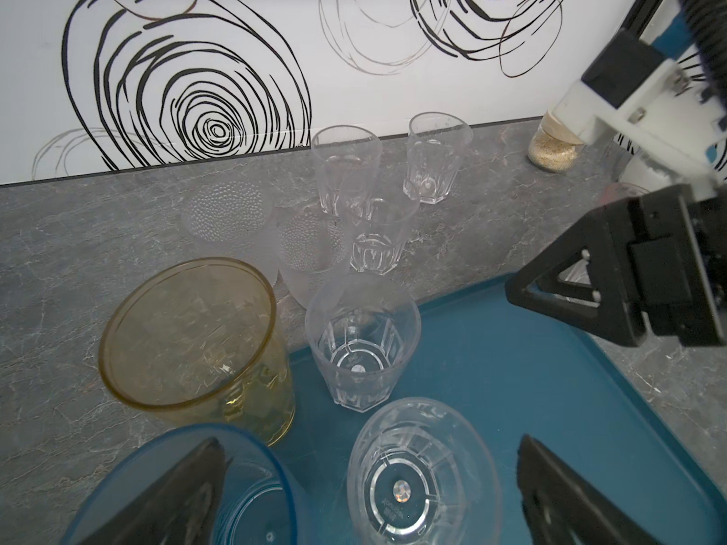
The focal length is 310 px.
From point (221, 139) to the tray at (529, 368) it is 21 in.
In camera coordinates, the tray at (529, 368) has a depth of 12 in.
From the viewpoint, point (292, 19) is farther than point (126, 305) by approximately 10 in.
The camera's distance to point (401, 49) comes out to 19 in.
A straight line from point (604, 333) to point (652, 519) would be 8 in long.
